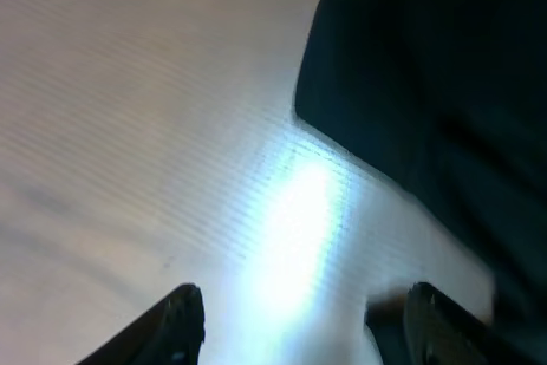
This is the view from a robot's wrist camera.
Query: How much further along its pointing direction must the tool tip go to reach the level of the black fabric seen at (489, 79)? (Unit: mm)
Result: The remaining forward travel before the fingers are even with the black fabric seen at (489, 79) is 100 millimetres.
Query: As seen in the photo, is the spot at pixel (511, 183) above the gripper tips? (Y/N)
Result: Y.
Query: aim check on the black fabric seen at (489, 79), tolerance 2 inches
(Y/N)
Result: N
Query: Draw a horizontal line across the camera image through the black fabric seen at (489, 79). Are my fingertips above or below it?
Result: The fingertips appear below the black fabric seen at (489, 79) in the camera image.
